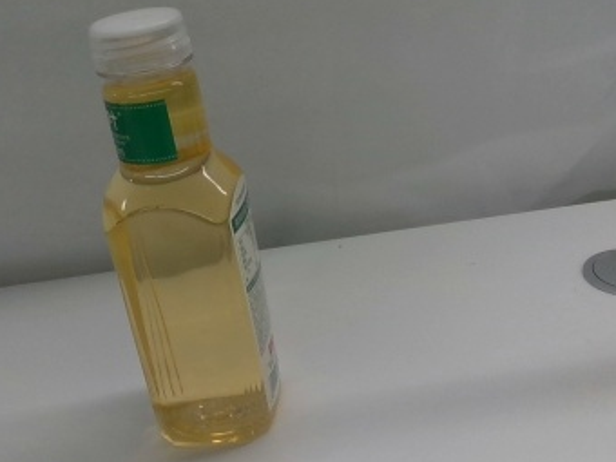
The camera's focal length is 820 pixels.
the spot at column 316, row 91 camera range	56.0 cm.
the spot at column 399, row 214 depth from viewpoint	61.2 cm.
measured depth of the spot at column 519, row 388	41.1 cm.
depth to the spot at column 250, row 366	37.7 cm.
